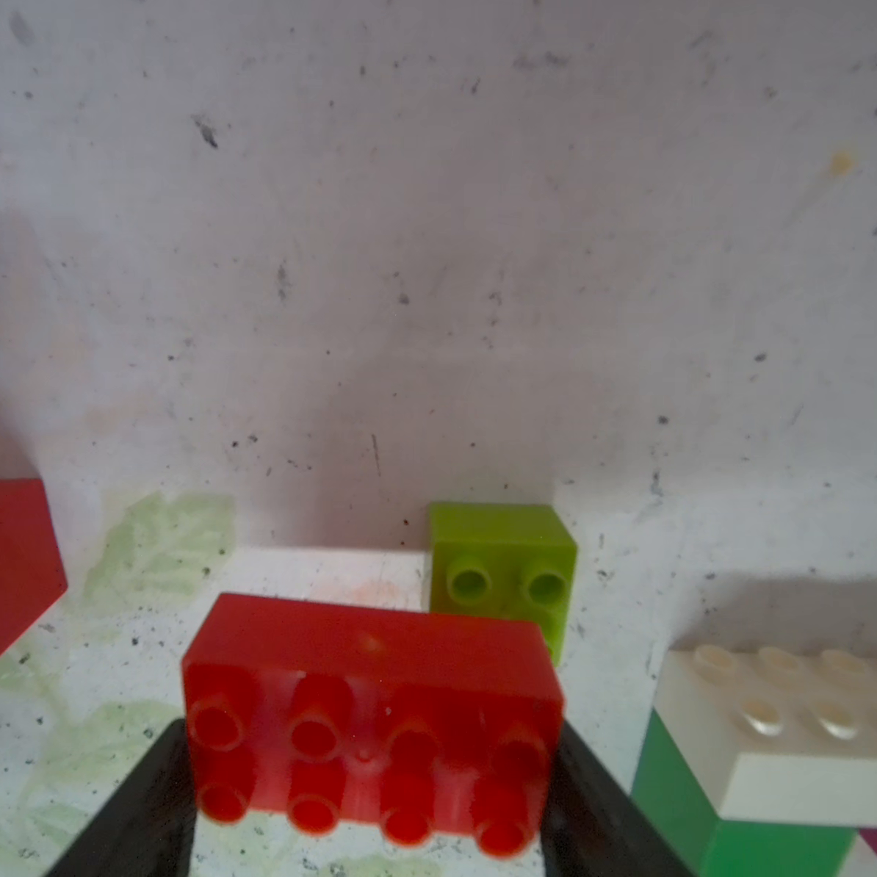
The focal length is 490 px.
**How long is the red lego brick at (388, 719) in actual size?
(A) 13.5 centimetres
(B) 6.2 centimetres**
B

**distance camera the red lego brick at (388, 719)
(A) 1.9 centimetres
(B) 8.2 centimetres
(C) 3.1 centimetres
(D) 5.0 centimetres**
B

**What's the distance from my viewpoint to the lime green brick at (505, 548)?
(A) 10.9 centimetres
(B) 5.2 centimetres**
A

